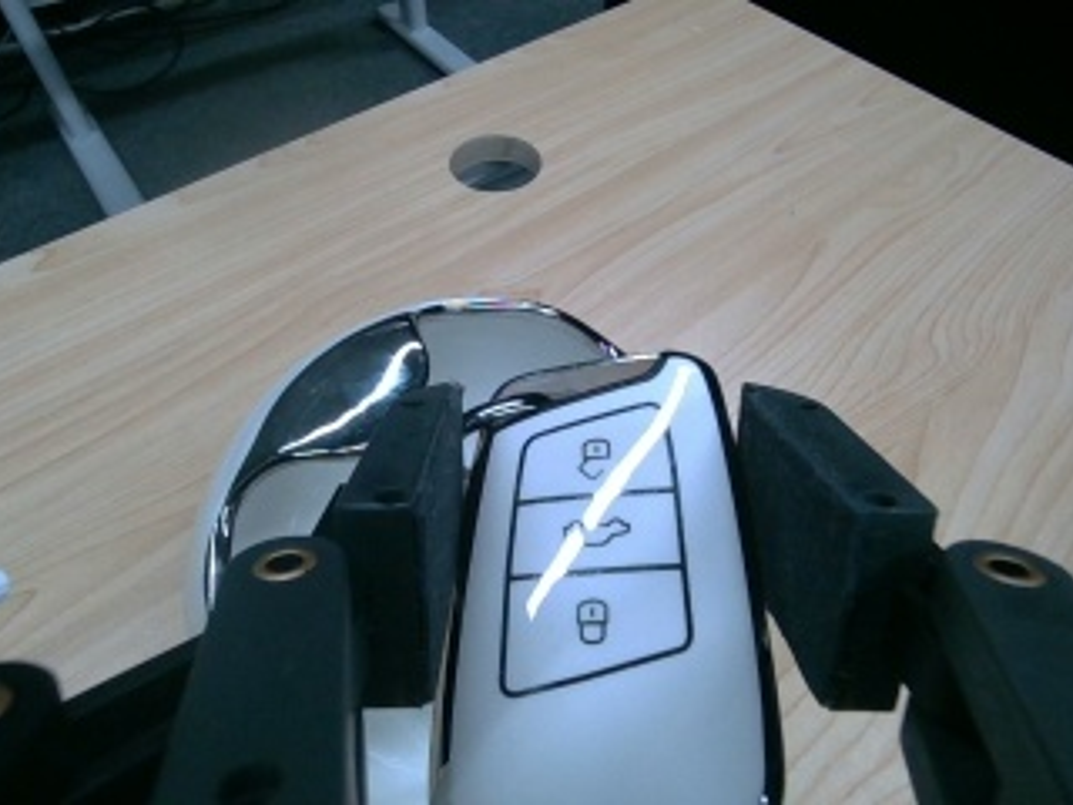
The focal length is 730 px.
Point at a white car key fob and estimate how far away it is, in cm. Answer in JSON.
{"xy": [611, 695], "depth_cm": 7.5}
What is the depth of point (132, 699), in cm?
6.3
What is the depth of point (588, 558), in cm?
8.7
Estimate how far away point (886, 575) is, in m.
0.07
